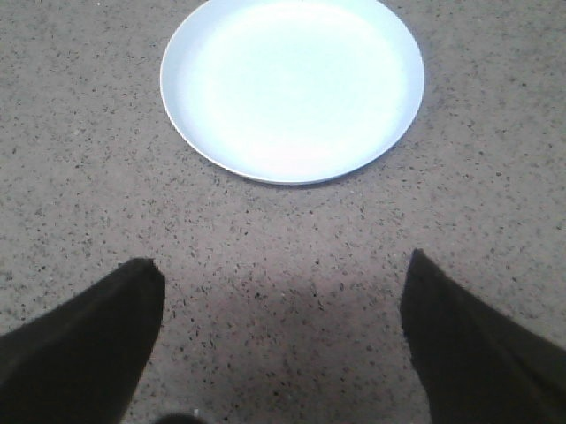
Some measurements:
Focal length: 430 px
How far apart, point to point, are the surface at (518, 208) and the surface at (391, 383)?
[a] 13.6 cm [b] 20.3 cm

[a]

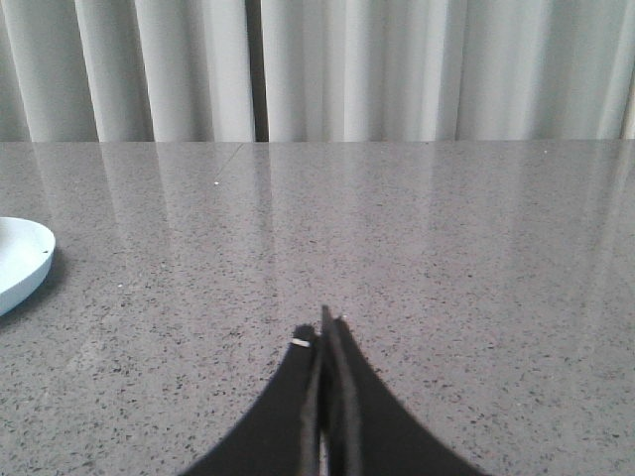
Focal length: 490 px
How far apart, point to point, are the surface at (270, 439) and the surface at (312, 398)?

1.3 cm.

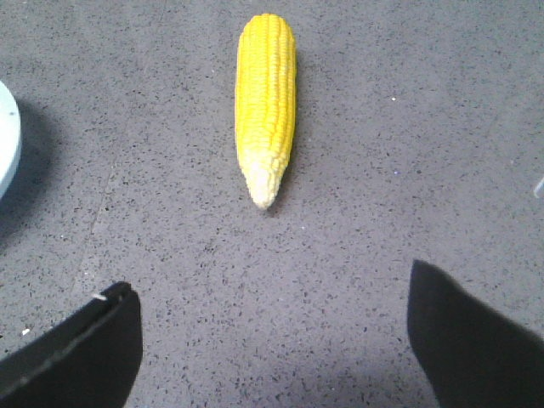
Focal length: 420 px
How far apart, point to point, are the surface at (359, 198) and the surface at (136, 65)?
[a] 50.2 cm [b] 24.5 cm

[b]

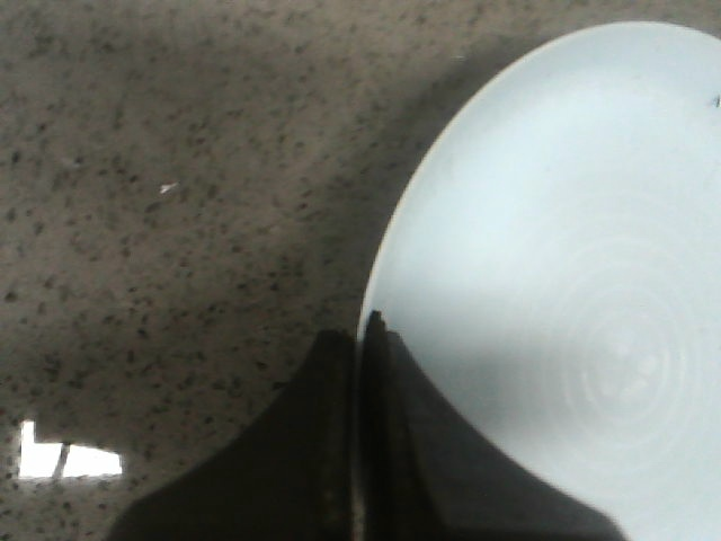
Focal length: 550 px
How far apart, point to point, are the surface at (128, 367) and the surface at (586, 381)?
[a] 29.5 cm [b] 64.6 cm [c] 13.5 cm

[c]

